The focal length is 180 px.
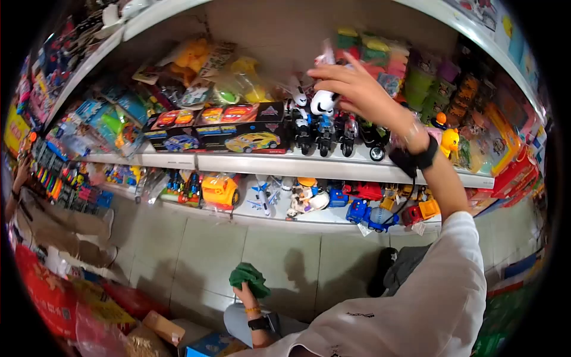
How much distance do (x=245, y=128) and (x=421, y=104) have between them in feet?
1.998

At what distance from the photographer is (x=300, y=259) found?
0.845 meters

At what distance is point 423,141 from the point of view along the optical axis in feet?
0.719

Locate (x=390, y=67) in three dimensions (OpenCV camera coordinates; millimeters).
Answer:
(278, -269, 339)

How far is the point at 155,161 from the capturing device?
534mm

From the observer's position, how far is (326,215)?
2.511 feet

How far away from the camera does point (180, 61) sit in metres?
0.378

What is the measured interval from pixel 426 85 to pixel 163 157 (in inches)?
36.46

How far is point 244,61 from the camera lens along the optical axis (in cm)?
45.1

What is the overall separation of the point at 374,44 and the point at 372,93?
0.711 feet

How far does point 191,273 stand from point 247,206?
53.0 cm

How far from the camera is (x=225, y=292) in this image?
0.785m

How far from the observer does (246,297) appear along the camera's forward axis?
1.463 feet

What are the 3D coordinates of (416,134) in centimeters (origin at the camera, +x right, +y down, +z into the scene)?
(21.1, -6.2, 22.1)

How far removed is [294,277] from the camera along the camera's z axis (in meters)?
0.798

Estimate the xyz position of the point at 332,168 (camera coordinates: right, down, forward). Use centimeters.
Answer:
(13.5, -1.5, 45.9)

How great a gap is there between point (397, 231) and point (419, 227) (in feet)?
0.727
